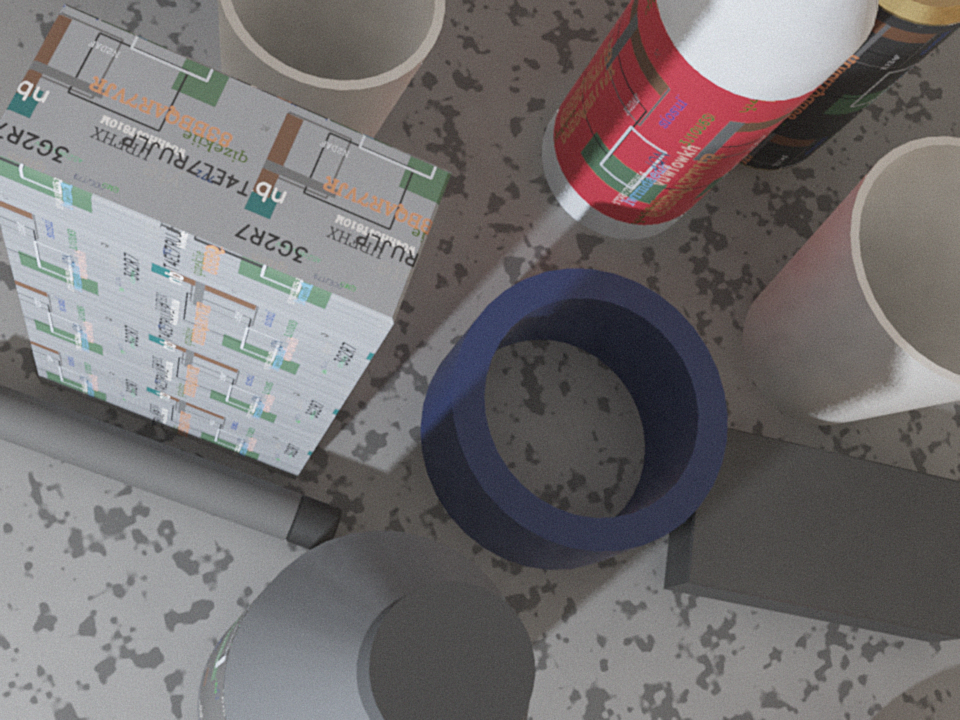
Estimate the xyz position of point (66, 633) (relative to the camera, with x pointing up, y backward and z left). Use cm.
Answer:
(-8.8, -39.6, 13.2)

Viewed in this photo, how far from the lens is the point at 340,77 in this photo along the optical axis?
44.7 cm

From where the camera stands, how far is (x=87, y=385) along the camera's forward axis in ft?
1.316

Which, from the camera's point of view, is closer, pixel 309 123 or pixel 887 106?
pixel 309 123

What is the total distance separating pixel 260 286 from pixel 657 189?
213mm

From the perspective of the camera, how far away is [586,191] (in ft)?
1.536

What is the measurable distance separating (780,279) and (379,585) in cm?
25.9

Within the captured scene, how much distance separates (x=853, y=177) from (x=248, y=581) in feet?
0.998

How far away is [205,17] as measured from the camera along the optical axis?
471 mm

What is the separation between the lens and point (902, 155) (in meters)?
0.410

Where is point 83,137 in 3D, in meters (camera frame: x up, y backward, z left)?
(0.047, -0.260, 0.083)

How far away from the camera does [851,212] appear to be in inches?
15.68

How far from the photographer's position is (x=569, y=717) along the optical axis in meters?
0.431

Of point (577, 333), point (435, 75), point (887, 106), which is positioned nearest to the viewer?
point (577, 333)

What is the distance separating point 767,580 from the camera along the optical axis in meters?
0.441

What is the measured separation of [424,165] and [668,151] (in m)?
0.164

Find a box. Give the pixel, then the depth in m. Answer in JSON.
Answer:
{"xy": [201, 242], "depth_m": 0.261}

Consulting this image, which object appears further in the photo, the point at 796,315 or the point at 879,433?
the point at 879,433
